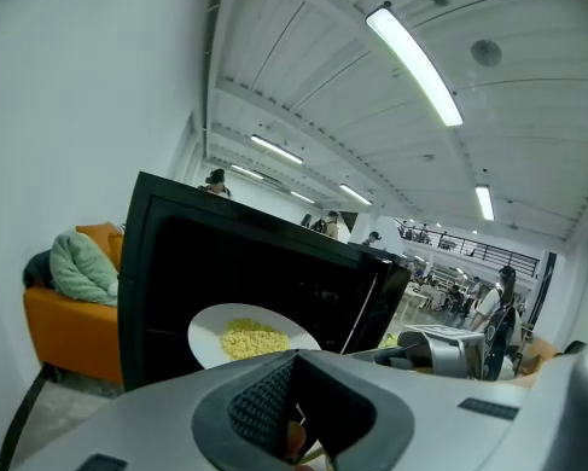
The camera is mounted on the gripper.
Question: Which object, point [260, 168] or point [214, 106], has more distance to the camera?
Answer: Point [260, 168]

Question: depth from camera for point [342, 262]
Answer: Around 28 centimetres

Question: What is the distance between the camera and point [379, 121]?
Answer: Around 224 centimetres

Question: Calculate the distance from point [214, 106] to point [379, 121].
Answer: Around 286 centimetres

